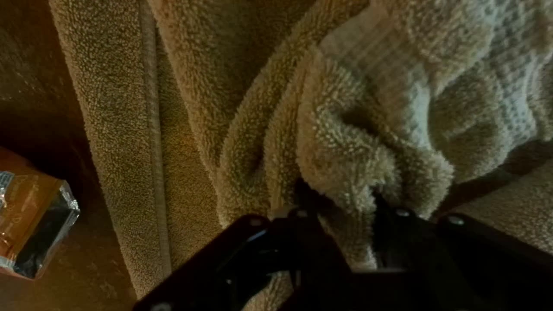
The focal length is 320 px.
I need to know: is the spot at pixel (330, 51) nearer the camera than the spot at pixel (17, 242) is?
Answer:
Yes.
Which is farther out, the spot at pixel (19, 204) or the spot at pixel (337, 47)?
Answer:
The spot at pixel (19, 204).
How far is the spot at pixel (116, 60) from where the picture was taken?
Answer:
Approximately 206 mm.
distance camera the spot at pixel (290, 61)
Answer:
Approximately 141 mm.
